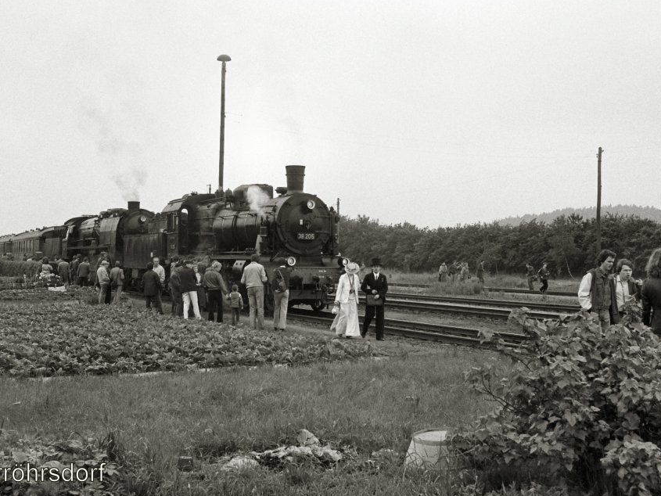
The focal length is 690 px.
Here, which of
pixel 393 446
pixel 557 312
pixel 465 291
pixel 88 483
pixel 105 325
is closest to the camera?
pixel 88 483

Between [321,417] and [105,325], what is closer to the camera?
[321,417]

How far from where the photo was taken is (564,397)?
14.9 feet

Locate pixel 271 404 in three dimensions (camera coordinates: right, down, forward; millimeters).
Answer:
(-613, 1636, 7205)

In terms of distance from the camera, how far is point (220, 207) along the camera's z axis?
22.3 m

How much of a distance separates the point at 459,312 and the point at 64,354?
12491mm

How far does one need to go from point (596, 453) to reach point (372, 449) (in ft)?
6.53

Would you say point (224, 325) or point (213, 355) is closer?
point (213, 355)

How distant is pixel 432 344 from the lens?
13985 millimetres

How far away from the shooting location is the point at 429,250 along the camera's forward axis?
52.7m

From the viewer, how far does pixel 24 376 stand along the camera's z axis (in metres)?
9.03

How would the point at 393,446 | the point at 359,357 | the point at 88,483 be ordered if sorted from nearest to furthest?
the point at 88,483 → the point at 393,446 → the point at 359,357

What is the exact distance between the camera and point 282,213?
63.0 ft

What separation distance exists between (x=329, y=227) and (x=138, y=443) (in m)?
15.3

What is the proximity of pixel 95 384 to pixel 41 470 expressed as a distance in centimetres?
426

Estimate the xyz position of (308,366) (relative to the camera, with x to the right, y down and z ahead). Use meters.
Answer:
(-0.33, 1.75, 10.24)

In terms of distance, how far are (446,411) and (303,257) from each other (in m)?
12.8

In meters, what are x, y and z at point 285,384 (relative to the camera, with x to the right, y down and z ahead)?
(-0.54, 1.66, 8.41)

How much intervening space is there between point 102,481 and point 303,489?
1.37m

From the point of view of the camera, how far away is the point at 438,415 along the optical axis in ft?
23.0

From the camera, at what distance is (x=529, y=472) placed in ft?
15.9

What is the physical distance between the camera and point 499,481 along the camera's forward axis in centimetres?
492
